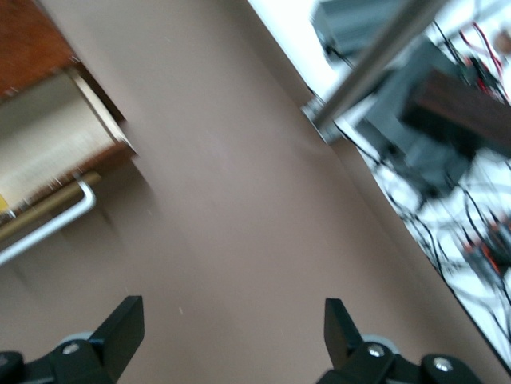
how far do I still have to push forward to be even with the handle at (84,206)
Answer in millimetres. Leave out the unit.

281

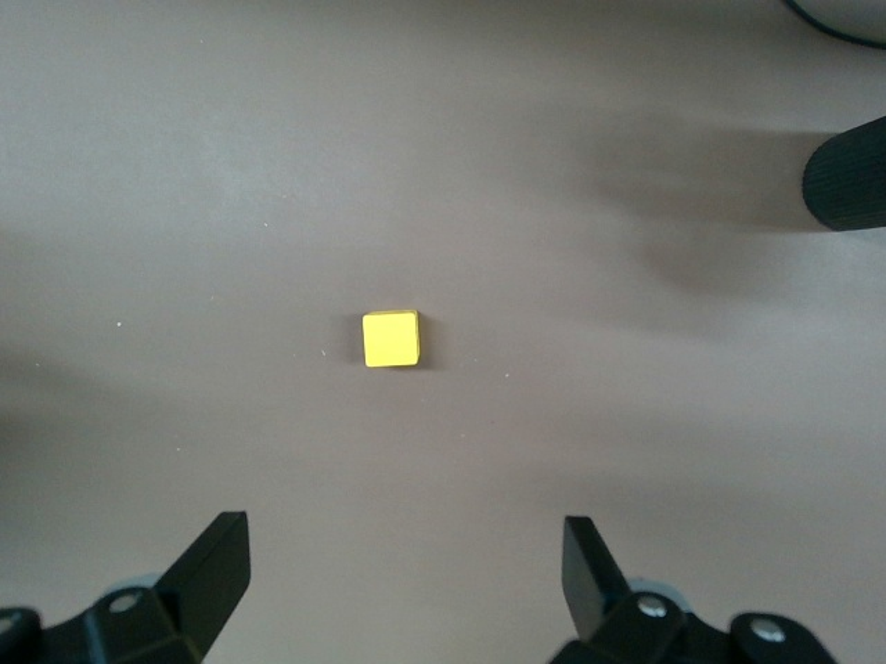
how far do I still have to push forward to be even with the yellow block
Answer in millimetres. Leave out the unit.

346

